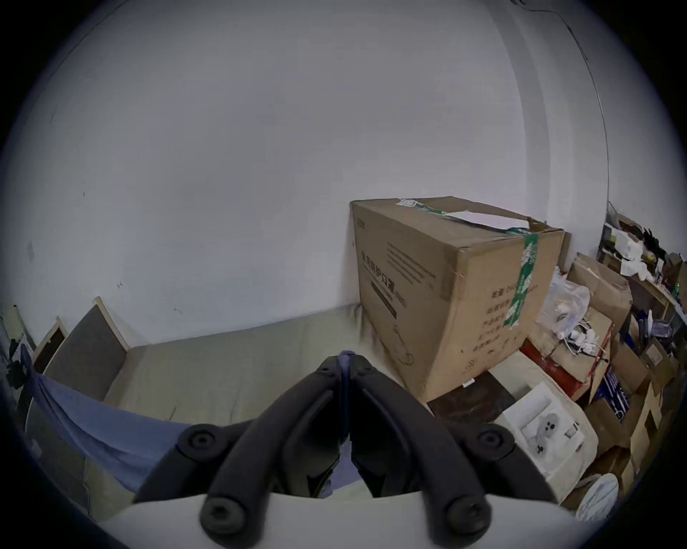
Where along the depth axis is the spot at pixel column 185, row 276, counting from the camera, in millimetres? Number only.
736
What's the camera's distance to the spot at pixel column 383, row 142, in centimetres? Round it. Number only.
72
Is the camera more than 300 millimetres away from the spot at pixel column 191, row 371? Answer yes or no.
Yes
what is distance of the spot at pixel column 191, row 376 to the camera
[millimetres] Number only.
623
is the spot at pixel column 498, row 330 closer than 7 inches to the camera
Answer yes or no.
No
